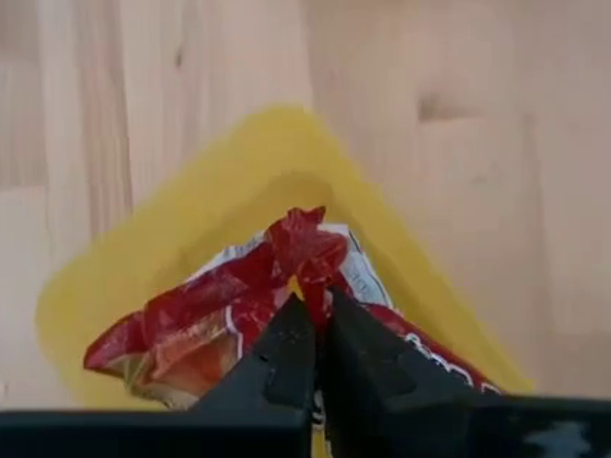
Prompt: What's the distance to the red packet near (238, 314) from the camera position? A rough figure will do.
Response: 11 cm

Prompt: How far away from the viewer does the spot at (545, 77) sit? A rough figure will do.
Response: 22 cm

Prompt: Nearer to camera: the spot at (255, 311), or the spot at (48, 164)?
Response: the spot at (255, 311)

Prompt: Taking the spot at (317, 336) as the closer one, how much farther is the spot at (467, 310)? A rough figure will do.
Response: 13 cm

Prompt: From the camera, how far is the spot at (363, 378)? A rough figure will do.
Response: 7 cm

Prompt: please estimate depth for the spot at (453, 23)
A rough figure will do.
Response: 22 cm

